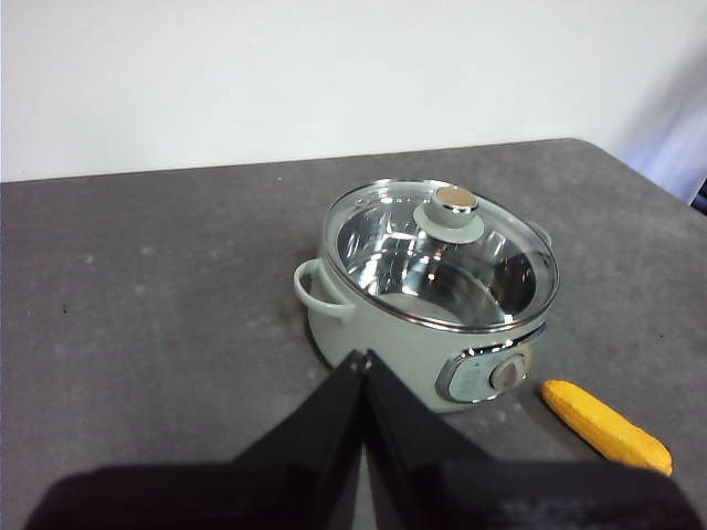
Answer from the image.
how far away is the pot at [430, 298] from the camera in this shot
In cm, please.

Approx. 62 cm

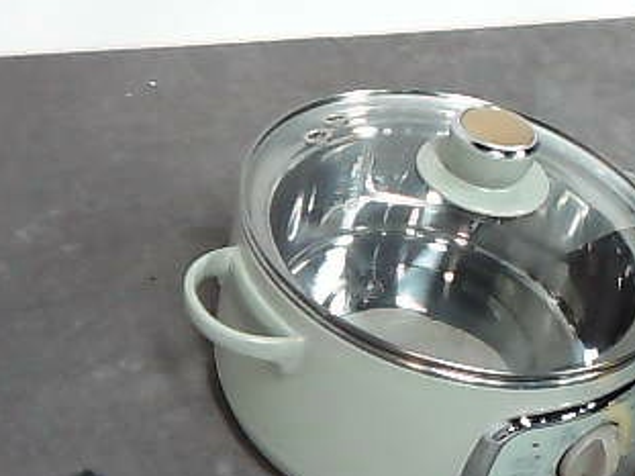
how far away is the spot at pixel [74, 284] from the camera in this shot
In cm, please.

Approx. 60 cm

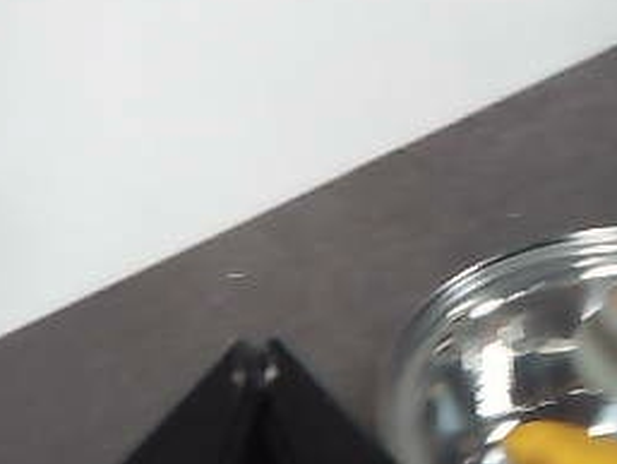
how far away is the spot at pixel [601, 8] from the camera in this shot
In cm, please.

Approx. 100 cm

